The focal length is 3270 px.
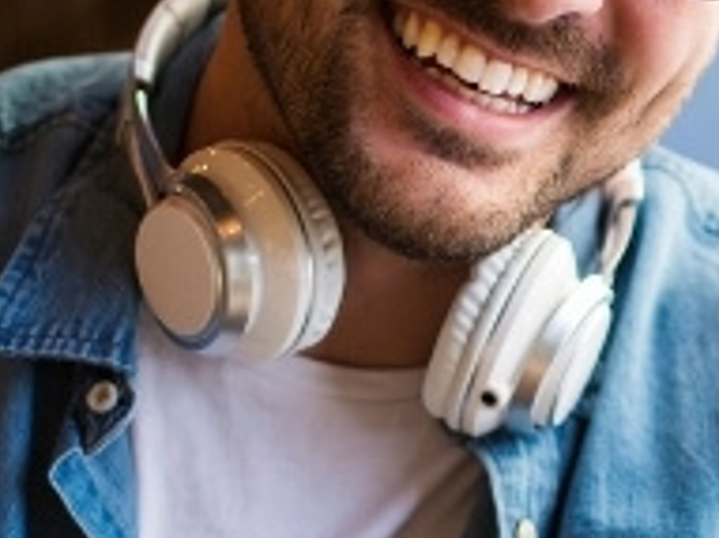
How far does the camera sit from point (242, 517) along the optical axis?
1271 mm

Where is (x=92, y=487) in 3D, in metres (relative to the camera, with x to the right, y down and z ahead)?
(-0.10, 0.08, 1.25)

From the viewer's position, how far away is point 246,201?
3.86 ft

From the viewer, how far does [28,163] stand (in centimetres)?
134

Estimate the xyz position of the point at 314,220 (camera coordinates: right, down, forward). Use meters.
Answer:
(-0.02, -0.02, 1.18)

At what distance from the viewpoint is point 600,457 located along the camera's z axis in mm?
1270

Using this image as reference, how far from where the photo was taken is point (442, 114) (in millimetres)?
1168

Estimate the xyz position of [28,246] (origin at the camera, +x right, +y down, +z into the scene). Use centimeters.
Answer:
(-13, -1, 129)

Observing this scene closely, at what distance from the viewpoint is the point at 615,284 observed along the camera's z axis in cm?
131

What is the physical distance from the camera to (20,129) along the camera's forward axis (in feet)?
4.46

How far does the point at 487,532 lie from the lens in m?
1.26

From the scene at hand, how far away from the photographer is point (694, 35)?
3.92 ft
